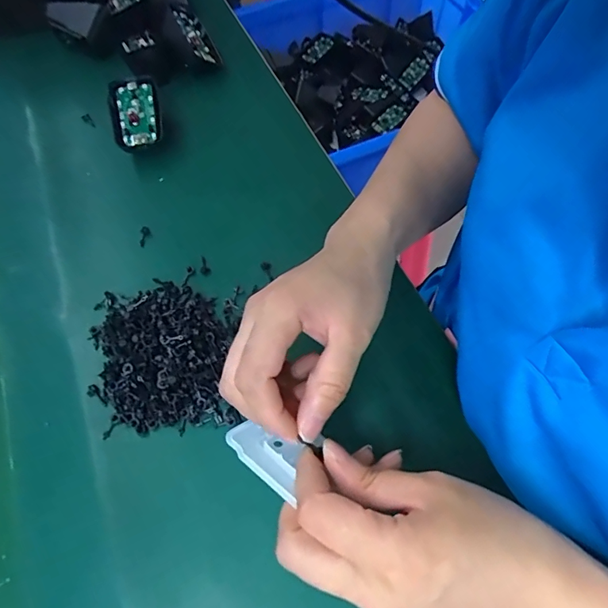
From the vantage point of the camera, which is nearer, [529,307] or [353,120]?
[529,307]

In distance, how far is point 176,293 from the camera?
33.4 centimetres

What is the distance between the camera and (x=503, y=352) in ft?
0.705

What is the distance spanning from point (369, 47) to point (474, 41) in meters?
0.582

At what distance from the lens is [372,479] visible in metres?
0.207

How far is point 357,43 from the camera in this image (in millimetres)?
834

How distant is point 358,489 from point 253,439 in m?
0.064

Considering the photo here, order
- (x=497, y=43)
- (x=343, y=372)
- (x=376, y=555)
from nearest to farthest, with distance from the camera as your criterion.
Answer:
(x=376, y=555), (x=343, y=372), (x=497, y=43)

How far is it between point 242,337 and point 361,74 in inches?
28.35

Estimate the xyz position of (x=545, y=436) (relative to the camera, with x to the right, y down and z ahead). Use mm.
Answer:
(112, 62, 207)

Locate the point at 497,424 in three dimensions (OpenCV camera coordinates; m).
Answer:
(0.102, 0.063, 0.233)

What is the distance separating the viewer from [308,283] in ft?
0.744

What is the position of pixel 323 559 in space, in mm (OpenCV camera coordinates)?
(8, 107, 185)

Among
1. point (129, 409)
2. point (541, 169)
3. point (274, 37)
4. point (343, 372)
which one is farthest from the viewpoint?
point (274, 37)

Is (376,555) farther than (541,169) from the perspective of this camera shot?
No

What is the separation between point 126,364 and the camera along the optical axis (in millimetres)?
296

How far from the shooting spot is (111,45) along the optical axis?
500mm

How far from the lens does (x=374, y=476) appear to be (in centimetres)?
20.8

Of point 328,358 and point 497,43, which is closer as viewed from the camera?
point 328,358

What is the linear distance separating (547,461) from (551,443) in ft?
0.040

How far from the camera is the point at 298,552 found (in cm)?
19.0

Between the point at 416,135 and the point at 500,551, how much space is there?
0.917 feet

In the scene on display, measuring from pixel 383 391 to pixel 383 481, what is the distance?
0.291 feet
